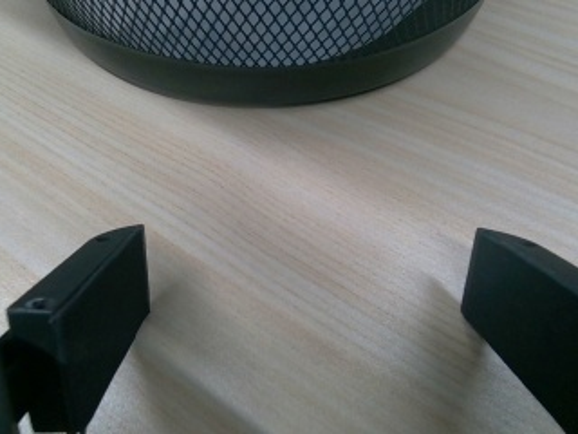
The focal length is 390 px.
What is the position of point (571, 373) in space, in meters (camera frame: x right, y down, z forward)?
(0.046, 0.025, 0.066)

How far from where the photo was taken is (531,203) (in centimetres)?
12.4

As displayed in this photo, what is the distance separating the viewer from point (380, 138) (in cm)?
13.3

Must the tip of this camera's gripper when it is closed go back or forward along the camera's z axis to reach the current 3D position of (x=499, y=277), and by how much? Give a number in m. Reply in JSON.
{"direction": "back", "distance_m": 0.032}

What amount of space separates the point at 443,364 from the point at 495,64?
116mm

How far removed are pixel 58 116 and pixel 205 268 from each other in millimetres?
78

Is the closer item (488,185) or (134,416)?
(134,416)

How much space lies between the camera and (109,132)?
128 millimetres

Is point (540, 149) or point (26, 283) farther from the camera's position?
point (540, 149)

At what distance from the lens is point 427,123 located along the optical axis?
0.137 m

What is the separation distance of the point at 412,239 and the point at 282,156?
0.048 meters

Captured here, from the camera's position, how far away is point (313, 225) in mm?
116

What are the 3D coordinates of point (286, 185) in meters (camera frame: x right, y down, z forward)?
(-0.001, -0.010, 0.122)

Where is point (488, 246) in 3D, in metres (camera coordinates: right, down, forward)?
(0.041, 0.006, 0.084)

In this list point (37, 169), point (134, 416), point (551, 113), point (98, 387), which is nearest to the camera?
point (98, 387)

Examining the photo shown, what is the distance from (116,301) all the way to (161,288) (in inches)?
1.37

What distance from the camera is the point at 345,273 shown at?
110 millimetres

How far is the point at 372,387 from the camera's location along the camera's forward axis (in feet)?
0.316

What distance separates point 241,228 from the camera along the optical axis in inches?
4.51

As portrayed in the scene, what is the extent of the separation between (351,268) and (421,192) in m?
0.035

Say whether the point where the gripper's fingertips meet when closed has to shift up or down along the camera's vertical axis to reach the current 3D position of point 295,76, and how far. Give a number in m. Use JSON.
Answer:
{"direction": "up", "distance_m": 0.052}

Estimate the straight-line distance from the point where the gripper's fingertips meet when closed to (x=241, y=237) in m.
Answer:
0.016

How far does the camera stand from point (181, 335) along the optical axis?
9.9cm

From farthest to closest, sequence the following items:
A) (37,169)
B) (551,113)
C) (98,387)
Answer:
(551,113)
(37,169)
(98,387)

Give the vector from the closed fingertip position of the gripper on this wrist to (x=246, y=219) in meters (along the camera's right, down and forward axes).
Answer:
(-0.015, -0.008, 0.003)

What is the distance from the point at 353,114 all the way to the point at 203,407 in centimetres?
10.2

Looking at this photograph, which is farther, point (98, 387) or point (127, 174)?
point (127, 174)
